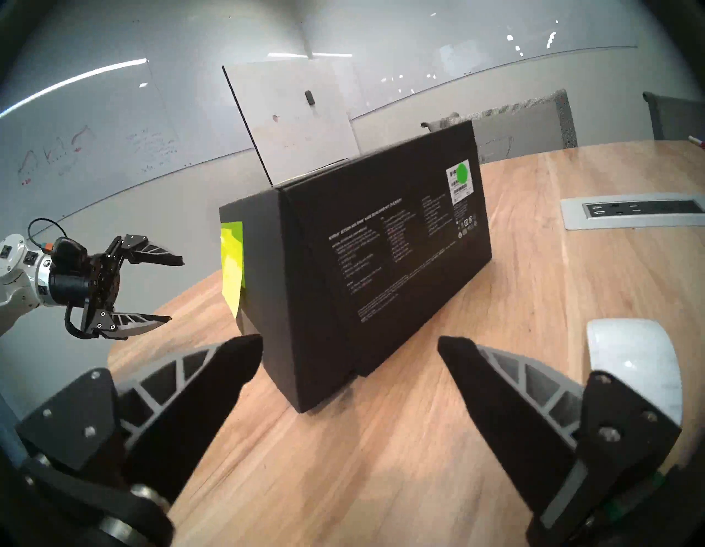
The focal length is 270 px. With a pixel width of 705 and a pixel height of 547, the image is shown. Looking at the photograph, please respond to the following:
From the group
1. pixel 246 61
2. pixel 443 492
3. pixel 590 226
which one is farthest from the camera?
pixel 246 61

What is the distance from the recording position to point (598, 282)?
0.20m

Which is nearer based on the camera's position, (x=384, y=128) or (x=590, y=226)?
(x=590, y=226)

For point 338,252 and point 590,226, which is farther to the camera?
point 590,226

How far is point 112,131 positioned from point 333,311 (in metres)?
2.10

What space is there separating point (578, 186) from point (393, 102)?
2.60 metres

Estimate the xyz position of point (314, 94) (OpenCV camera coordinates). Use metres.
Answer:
(-0.318, -1.593, 2.368)

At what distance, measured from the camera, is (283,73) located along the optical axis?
2.09 m

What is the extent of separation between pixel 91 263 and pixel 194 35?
2.48 meters

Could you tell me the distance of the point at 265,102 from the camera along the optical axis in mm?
1981

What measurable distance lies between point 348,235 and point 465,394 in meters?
0.12

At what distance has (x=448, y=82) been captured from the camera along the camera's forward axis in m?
2.17

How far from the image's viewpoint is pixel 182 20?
162.0 centimetres

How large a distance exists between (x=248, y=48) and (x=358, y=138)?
4.596 feet

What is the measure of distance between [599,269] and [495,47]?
257.3cm

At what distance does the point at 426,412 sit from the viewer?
16.5 cm

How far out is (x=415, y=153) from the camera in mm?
205

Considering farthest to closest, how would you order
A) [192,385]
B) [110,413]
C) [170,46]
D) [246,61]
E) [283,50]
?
1. [283,50]
2. [246,61]
3. [170,46]
4. [192,385]
5. [110,413]

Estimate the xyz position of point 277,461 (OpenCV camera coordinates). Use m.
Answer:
(-0.049, 0.133, 0.165)

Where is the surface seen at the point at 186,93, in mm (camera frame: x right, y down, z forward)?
(-1201, -1271, 1735)

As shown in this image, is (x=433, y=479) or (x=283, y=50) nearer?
(x=433, y=479)

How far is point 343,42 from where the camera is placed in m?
2.46

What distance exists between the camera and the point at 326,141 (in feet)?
8.18
